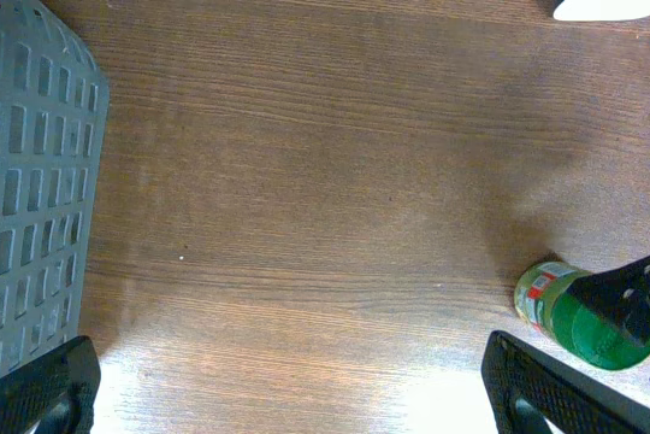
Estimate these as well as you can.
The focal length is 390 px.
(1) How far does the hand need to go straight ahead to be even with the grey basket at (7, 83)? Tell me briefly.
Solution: About 15.3 cm, forward only.
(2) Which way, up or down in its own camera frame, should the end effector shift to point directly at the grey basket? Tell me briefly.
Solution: Looks like up.
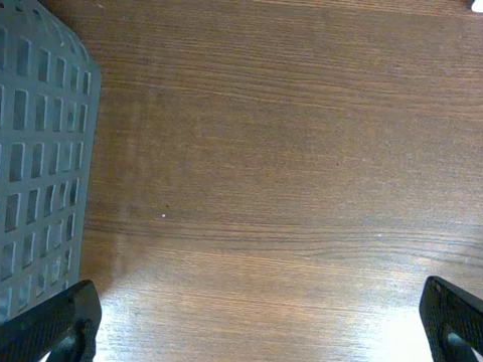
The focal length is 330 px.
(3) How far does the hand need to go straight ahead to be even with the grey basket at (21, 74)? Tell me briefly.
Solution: About 16.2 cm, forward only.
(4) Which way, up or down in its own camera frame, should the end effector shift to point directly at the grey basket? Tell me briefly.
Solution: Looks like up.
